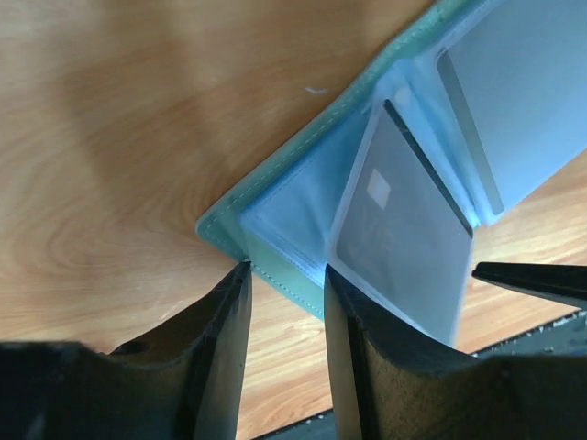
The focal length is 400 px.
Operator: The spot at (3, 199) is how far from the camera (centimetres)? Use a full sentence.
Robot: In camera coordinates, the spot at (3, 199) has a depth of 11 cm.
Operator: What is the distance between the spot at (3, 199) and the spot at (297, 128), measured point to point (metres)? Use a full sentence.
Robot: The 3D distance between the spot at (3, 199) and the spot at (297, 128) comes to 0.09 m.
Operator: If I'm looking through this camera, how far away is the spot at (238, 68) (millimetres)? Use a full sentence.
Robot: The spot at (238, 68) has a depth from the camera of 109 mm.
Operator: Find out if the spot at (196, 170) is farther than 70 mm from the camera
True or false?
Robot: true
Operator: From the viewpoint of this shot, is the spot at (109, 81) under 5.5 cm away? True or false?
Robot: false
